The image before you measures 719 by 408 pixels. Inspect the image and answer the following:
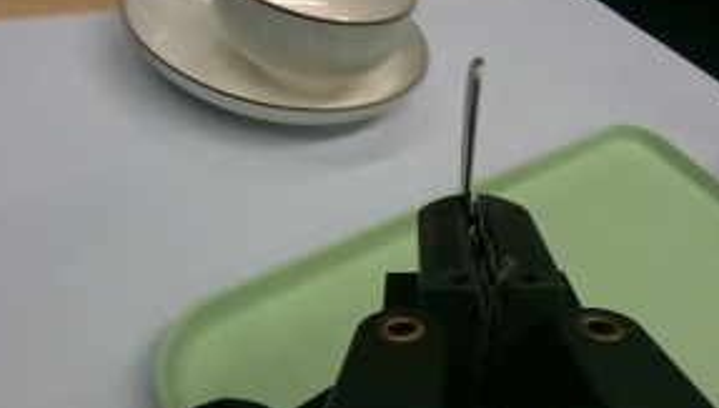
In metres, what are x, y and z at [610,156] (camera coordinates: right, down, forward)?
(0.180, -0.034, 0.374)

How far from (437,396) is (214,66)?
0.311m

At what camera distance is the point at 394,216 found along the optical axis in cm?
27.0

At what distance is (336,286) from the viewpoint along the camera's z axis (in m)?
0.247

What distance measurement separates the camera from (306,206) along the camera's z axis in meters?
0.283

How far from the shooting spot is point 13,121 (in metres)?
0.283

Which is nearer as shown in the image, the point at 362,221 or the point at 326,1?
the point at 362,221

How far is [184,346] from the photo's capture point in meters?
0.208

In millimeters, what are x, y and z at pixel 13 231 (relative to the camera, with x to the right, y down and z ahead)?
(-141, 12, 239)

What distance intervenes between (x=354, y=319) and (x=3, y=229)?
0.489 ft

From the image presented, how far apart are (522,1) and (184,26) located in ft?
1.130

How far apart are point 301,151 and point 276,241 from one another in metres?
0.069

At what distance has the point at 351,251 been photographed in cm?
25.7

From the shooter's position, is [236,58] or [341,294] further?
[236,58]

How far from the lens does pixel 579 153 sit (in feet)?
1.188

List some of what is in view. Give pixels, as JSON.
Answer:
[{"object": "handle", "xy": [469, 131]}, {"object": "bowl", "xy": [304, 1]}]

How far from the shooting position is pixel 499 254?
8.8 centimetres

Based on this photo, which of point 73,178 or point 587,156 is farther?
point 587,156
